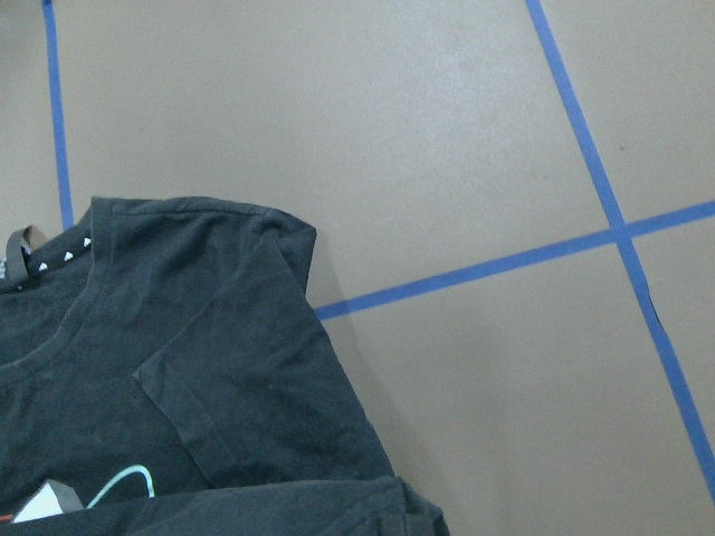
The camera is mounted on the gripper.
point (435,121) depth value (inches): 15.1
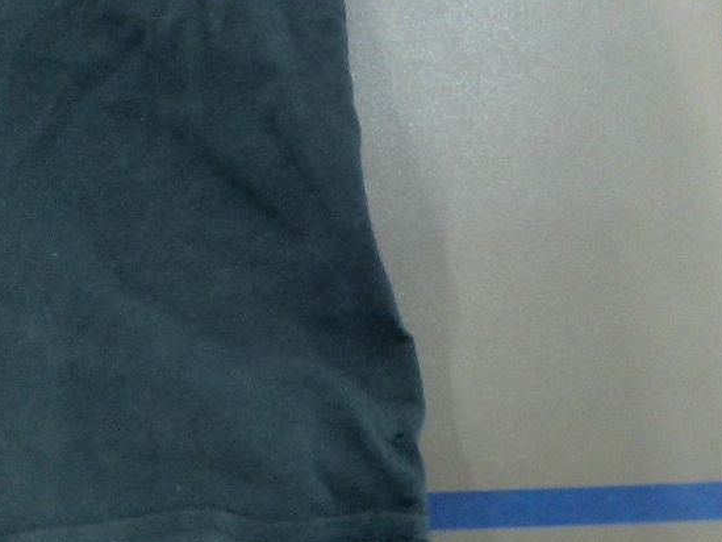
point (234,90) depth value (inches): 7.3
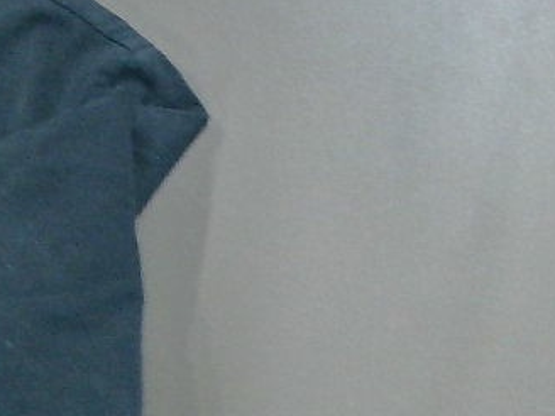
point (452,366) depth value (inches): 12.1
